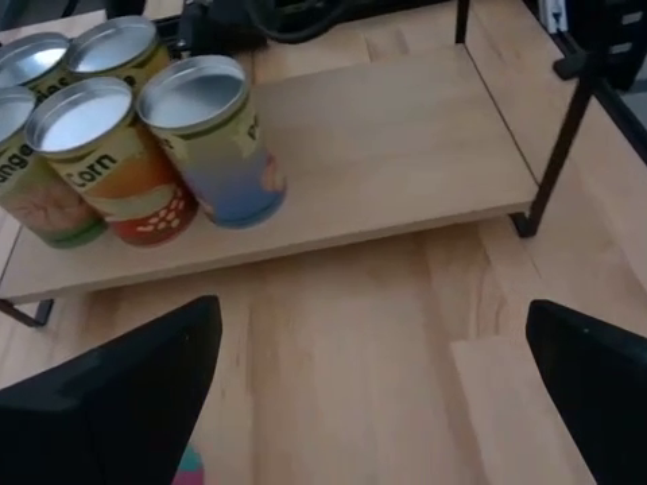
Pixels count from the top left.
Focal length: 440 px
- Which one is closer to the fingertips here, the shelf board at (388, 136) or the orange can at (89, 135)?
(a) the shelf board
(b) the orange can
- (b)
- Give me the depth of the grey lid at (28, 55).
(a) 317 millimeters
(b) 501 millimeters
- (a)
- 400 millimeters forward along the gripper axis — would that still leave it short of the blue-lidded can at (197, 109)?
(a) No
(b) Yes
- (a)
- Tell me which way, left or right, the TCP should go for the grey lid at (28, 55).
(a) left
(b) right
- (a)
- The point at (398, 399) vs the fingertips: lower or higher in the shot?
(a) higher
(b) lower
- (b)
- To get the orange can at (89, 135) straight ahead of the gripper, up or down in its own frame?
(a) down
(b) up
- (b)
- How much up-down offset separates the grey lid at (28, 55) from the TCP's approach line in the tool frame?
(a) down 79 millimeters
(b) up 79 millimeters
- (b)
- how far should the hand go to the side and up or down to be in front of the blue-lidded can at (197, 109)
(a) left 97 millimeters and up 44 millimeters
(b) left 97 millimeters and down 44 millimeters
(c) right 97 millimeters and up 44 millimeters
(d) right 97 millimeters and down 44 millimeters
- (a)
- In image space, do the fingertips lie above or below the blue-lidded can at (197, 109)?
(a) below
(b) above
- (a)
